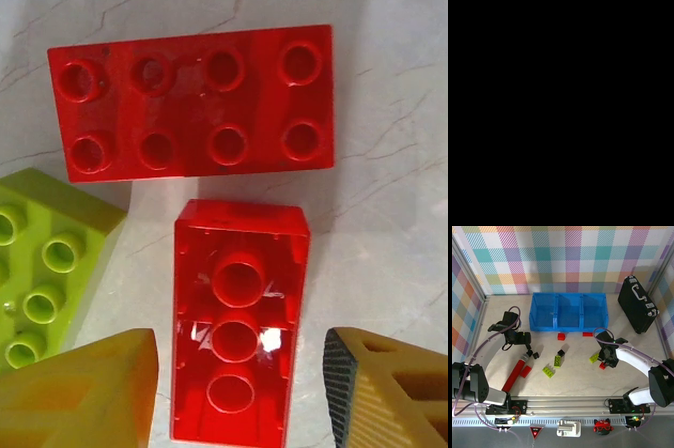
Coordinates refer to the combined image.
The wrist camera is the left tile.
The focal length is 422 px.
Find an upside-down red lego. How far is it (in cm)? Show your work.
Pixel: (237, 325)
Edges: (174, 319), (297, 328)
Size in the image = √((297 - 174)² + (328 - 319)²) = 123 px
True size ≈ 3.1 cm
Depth = focal length × true size / size in the image = 422 × 3.1 / 123 = 10.6 cm
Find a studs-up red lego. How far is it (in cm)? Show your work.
Pixel: (191, 100)
Edges: (58, 116), (332, 96)
Size in the image = √((332 - 58)² + (116 - 96)²) = 275 px
True size ≈ 6.2 cm
Depth = focal length × true size / size in the image = 422 × 6.2 / 275 = 9.5 cm
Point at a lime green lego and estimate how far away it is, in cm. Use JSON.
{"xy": [20, 277], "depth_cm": 10.8}
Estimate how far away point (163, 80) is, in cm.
9.0
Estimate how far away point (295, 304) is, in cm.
10.2
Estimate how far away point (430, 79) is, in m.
0.11
